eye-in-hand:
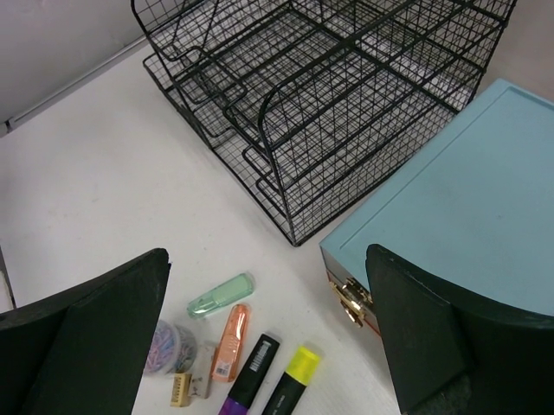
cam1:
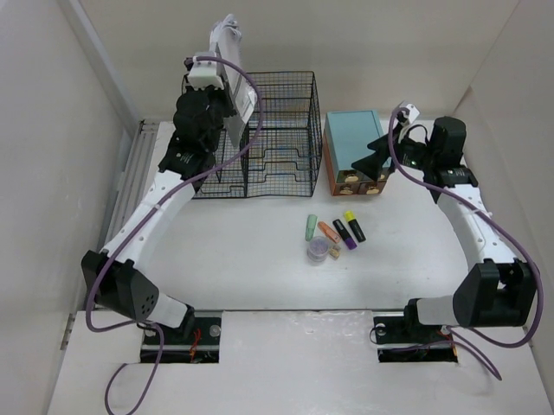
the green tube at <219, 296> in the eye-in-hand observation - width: 2.6 cm.
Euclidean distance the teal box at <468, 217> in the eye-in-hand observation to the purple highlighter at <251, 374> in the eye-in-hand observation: 26.5 cm.
